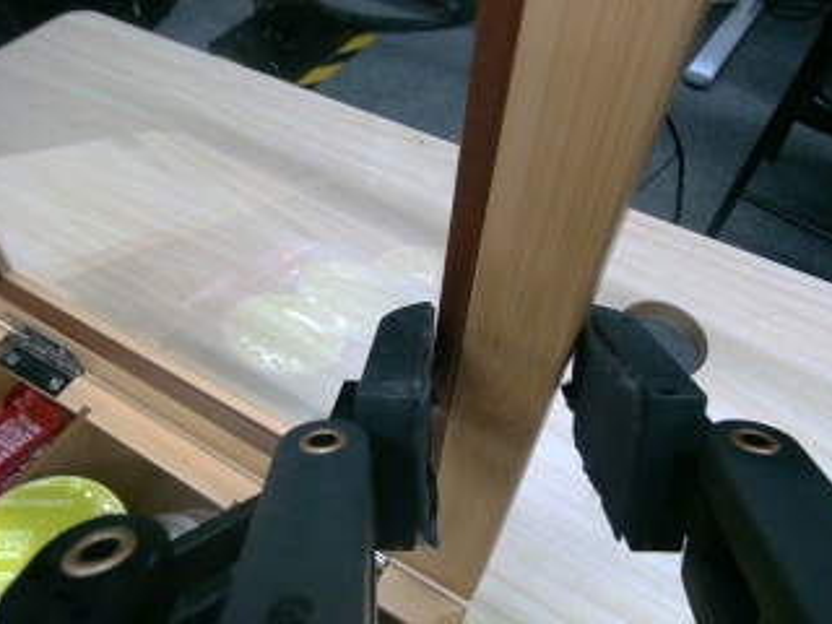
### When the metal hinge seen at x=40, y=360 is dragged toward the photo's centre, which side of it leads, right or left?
Right

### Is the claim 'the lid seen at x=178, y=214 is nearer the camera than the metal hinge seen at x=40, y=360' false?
Yes

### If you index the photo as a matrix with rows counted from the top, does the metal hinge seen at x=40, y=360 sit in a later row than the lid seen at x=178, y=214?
Yes

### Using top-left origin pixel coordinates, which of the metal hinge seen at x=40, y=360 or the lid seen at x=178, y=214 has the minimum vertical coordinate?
The lid

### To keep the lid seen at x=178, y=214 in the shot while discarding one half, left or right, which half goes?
Right

